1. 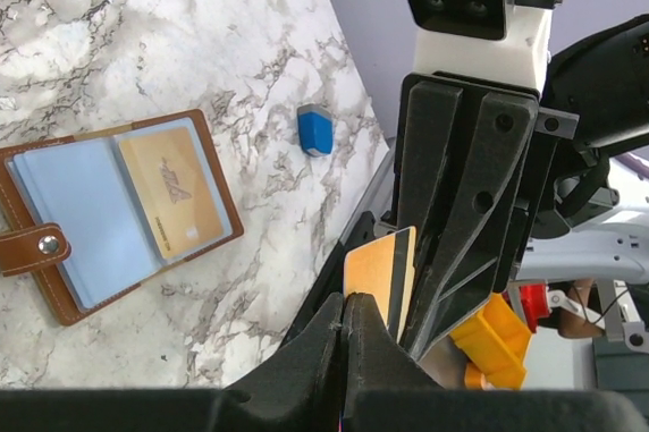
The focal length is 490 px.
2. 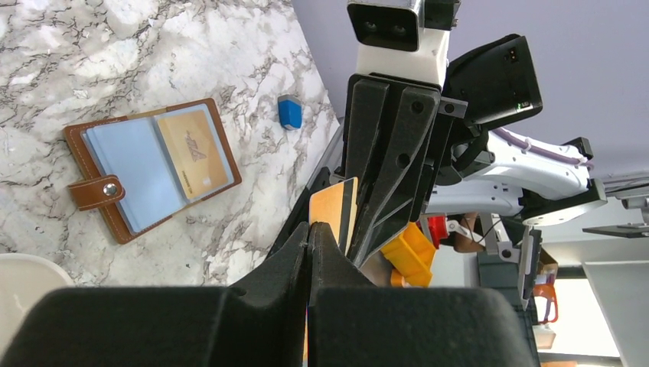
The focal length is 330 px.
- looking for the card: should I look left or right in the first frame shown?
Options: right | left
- left
